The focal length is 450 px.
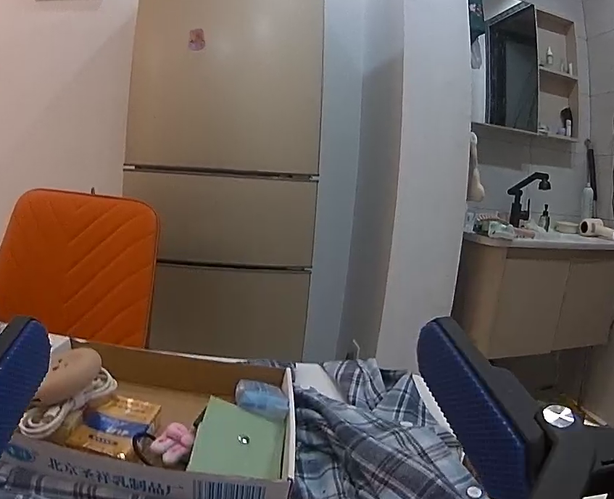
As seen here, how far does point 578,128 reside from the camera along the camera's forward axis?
1768 mm

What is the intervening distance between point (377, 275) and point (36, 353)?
1.344m

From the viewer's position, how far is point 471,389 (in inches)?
3.65

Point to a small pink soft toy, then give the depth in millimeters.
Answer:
(173, 442), 313 millimeters

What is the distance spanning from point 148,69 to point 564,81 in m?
1.811

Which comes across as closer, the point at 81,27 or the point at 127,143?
the point at 127,143

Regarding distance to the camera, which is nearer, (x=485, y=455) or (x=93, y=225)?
(x=485, y=455)

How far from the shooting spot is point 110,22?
1.434 meters

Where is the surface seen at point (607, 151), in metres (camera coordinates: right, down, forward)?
(1.432, -0.389, 1.708)

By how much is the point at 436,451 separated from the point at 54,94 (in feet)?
5.669

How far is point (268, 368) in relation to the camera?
442 mm

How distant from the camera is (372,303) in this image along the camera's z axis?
143.0 centimetres

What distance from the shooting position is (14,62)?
4.568 ft

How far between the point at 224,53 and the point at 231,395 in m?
0.914

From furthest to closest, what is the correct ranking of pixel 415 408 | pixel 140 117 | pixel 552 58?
pixel 552 58 > pixel 140 117 > pixel 415 408

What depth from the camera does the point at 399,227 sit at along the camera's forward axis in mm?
1291

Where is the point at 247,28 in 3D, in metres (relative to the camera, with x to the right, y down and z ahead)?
(-0.144, -0.576, 1.058)

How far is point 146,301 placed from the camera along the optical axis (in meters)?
0.678
